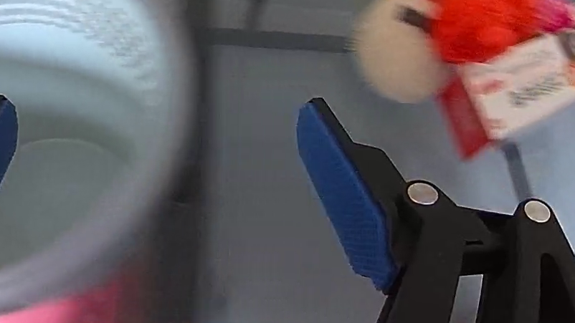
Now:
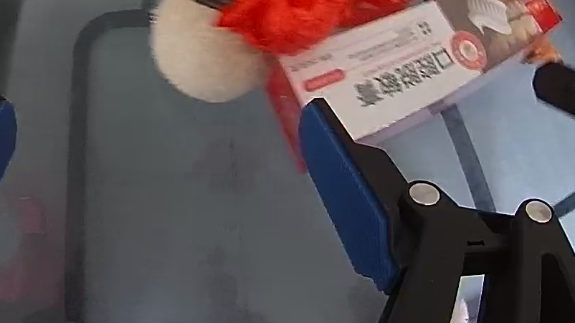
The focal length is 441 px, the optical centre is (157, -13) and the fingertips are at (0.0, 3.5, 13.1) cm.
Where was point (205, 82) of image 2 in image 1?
[404, 85]
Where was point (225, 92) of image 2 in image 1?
[416, 94]
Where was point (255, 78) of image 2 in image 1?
[436, 84]
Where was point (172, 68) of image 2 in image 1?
[377, 72]
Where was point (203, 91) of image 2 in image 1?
[400, 92]
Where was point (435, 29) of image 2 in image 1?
[554, 57]
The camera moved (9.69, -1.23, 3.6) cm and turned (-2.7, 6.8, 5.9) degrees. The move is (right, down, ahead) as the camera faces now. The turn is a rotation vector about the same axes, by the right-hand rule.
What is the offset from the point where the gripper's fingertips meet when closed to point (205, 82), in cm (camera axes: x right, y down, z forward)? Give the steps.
Same point in image 1: (404, 85)
Lens distortion: too large to triangulate
Estimated depth: about 20.1 cm
Right of the camera = (x - centre x) * depth / focal length = (205 - 157) * 20.1 / 441 = 2.2 cm
Down from the camera = (y - centre y) * depth / focal length = (82 - (-13)) * 20.1 / 441 = 4.3 cm
Offset = (right, down, depth) - fingertips = (2.2, 4.3, 20.1) - (0.0, 3.5, 13.1) = (2.2, 0.8, 7.0) cm
Is that point where the fingertips would close? no
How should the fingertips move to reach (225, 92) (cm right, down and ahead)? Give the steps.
Same point in image 1: (416, 94)
Lens distortion: too large to triangulate
Estimated depth: about 20.3 cm
Right of the camera: about 3.2 cm
Down from the camera: about 5.0 cm
Offset = (right, down, depth) - fingertips = (3.2, 5.0, 20.3) - (0.0, 3.5, 13.1) = (3.2, 1.5, 7.2) cm
Is that point where the fingertips would close? no
